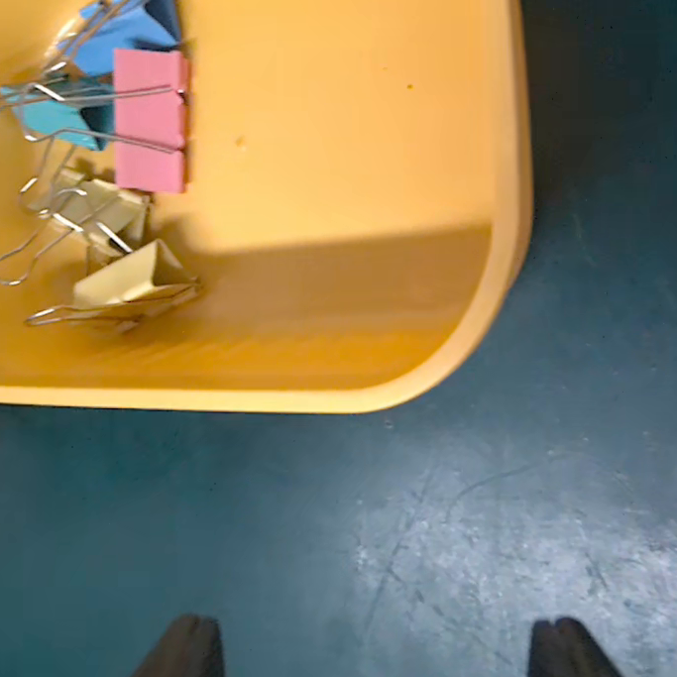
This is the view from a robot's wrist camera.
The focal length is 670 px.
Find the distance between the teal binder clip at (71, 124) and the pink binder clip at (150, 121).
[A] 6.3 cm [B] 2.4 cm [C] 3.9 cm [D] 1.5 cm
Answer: [C]
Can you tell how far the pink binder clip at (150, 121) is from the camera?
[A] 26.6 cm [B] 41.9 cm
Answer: [A]
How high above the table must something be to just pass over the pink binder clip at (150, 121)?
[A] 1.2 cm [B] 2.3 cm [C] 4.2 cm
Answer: [B]
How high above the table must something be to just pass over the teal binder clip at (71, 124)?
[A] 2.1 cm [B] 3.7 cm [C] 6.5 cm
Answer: [B]
